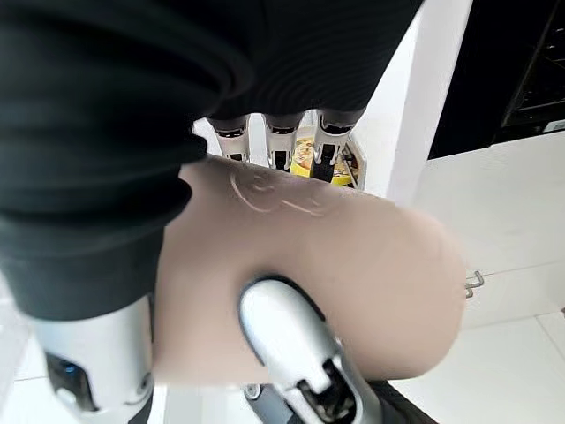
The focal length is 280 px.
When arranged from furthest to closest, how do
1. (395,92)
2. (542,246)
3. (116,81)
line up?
(542,246)
(395,92)
(116,81)

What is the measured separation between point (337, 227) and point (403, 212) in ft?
0.109

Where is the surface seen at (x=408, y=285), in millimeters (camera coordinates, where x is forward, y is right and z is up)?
(104, 51, -21)

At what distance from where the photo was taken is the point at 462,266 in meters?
0.113

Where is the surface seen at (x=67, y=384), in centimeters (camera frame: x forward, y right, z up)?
(6.5, -4.7, -3.6)

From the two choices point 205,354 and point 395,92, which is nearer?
point 205,354

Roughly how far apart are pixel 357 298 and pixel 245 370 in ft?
0.148

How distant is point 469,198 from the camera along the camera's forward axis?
45.5 cm

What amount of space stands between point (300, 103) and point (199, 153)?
0.130 ft

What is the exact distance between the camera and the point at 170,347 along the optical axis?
8.5 centimetres

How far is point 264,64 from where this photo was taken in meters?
0.067

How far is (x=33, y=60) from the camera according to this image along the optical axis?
0.125 ft

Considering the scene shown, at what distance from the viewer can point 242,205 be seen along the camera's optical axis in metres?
0.092

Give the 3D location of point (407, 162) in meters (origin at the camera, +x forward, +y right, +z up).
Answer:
(0.340, 0.168, 0.078)

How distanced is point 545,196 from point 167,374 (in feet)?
2.056

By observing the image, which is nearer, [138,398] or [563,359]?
[138,398]

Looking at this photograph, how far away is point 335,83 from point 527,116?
0.414 m

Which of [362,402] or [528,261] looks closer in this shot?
[362,402]

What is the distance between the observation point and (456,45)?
0.238 m

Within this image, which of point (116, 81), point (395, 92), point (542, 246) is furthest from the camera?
point (542, 246)

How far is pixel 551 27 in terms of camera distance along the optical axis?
267 mm

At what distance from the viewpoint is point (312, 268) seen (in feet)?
0.309

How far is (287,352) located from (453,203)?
494mm
